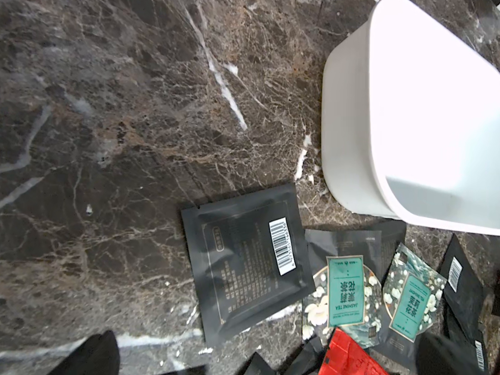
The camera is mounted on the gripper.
Q: Teleop check — nudging the hand 5 centimeters forward, would it still be short of the black barcoded sachet at (247, 262)?
A: Yep.
Q: left/right distance from the fingertips to the black barcoded sachet at (247, 262)
(in cm)
A: Left 2 centimeters.
